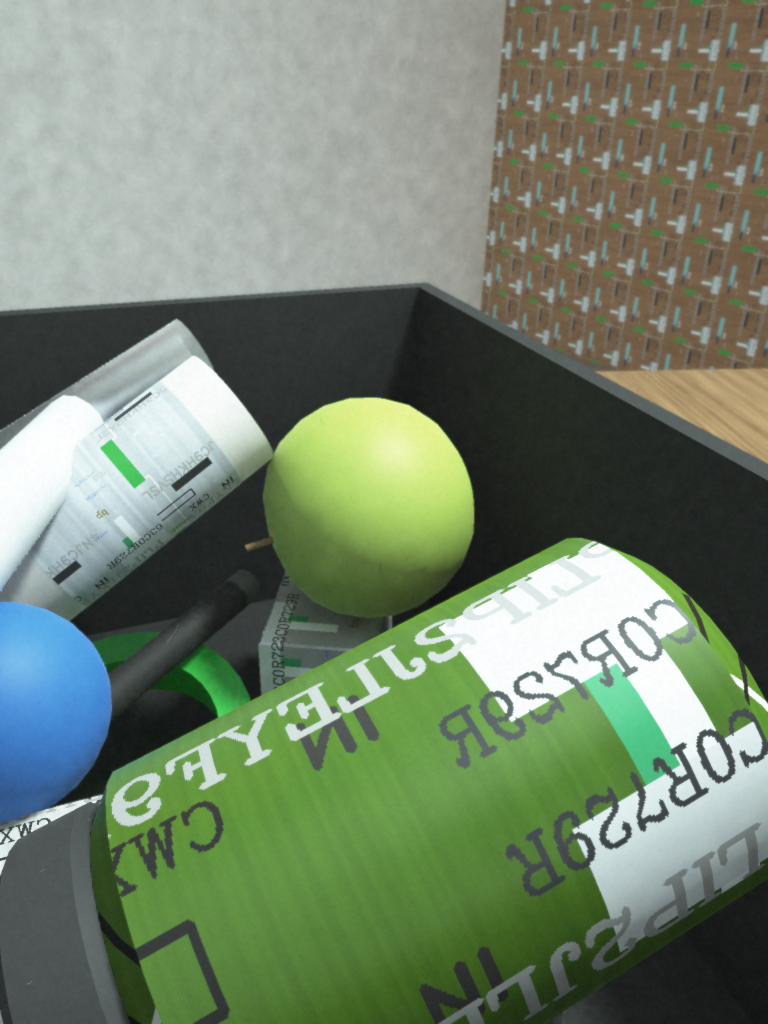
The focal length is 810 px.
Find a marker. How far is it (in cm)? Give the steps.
Location: (180, 640)
Edge pixels: (165, 629), (187, 655)
Apparent size = √((187 − 165)² + (655 − 629)²) = 34 px
True size ≈ 1.3 cm
Depth = focal length × true size / apparent size = 810 × 1.3 / 34 = 31.0 cm
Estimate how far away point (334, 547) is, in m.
0.27
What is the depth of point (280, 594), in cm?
32.8
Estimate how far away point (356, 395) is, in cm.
41.4
